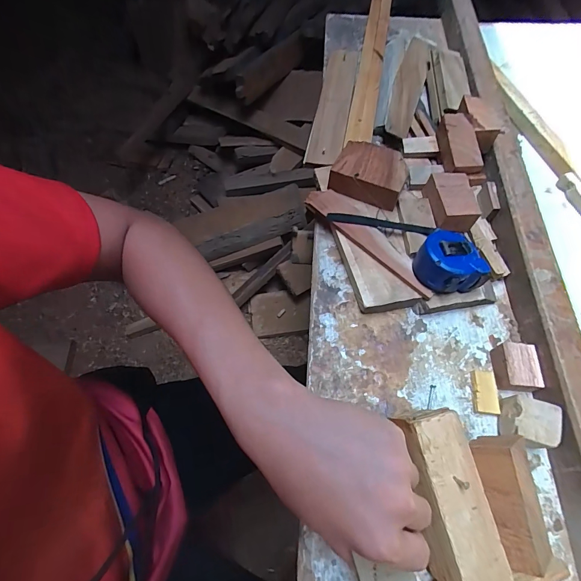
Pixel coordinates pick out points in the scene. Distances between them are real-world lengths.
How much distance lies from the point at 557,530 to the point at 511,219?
0.319 metres

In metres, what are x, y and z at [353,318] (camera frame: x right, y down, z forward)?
(0.072, 0.032, 0.402)

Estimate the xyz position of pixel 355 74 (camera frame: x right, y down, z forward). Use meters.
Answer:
(0.106, -0.355, 0.576)

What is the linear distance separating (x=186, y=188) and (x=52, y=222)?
1.273m

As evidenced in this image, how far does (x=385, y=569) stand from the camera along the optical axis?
0.784 feet

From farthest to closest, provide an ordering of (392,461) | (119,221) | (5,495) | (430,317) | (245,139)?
(245,139) → (430,317) → (119,221) → (5,495) → (392,461)

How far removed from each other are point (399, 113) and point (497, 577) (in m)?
0.544

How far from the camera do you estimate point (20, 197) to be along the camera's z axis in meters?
0.246

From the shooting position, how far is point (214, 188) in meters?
1.360

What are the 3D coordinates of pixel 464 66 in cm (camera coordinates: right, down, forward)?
(28.1, -36.2, 56.6)

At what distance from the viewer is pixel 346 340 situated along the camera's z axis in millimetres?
390

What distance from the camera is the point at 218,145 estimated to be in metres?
1.396

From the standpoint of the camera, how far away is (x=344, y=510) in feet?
0.669

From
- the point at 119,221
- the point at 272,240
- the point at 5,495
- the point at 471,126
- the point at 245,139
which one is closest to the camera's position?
the point at 5,495

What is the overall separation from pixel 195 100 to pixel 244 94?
0.297m

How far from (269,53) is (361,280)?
4.269 ft

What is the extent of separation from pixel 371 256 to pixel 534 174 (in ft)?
1.009

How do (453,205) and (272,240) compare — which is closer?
(453,205)

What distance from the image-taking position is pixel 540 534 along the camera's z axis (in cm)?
26.6

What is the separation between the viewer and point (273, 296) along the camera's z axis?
1.171m

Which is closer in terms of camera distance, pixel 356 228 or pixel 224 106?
pixel 356 228

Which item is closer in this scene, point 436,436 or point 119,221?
point 436,436

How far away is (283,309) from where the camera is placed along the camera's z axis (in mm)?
1146
